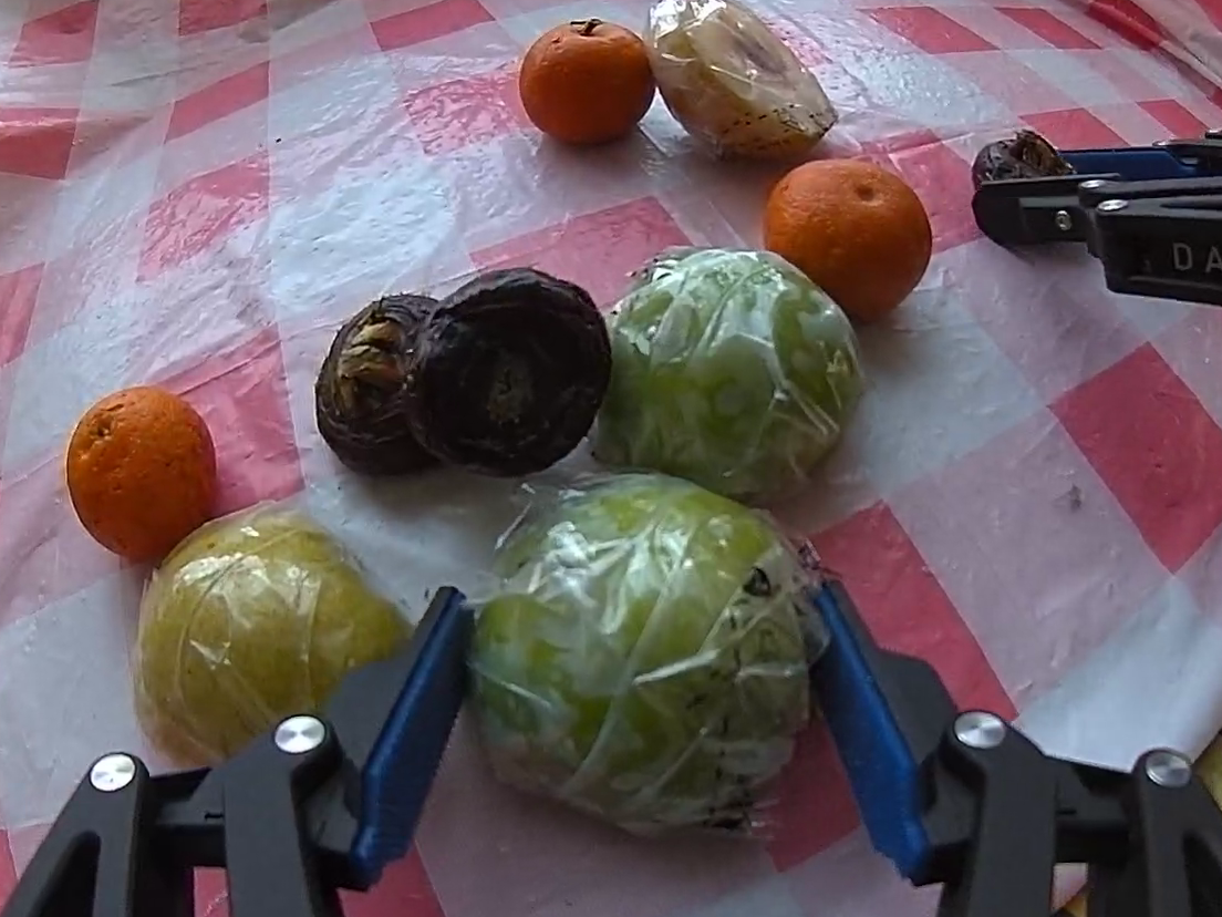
From the dark fruit located at (507, 379) to the plastic-wrapped green fruit located at (648, 629): what is the 3D move in camera-relative left/right, up/down and forward/back? Answer in m. Positive means left and down and forward. Format: JSON
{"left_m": -0.025, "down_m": 0.035, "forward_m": -0.034}
Is the dark fruit located at (507, 379) narrow enough for the fingers, given they open to 0.02 meters? Format: JSON
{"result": false}
